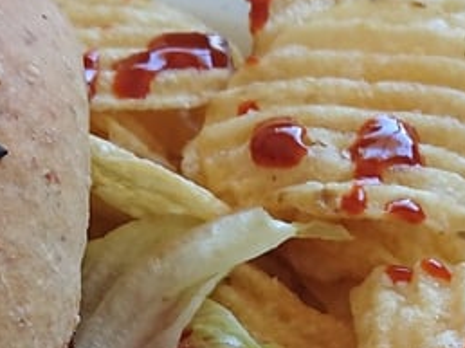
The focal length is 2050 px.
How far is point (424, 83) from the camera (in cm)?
37.0
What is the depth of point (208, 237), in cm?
34.7
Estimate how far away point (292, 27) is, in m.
0.383
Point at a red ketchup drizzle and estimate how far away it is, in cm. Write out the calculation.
Position in the image: (170, 60)
Endpoints: (114, 80), (226, 40)
Size in the image = √((226 - 114)² + (80 - 40)²) = 119 px
Physical size ≈ 2.3 cm
Depth = focal length · physical size / size in the image = 2050 · 2.3 / 119 = 39.6 cm
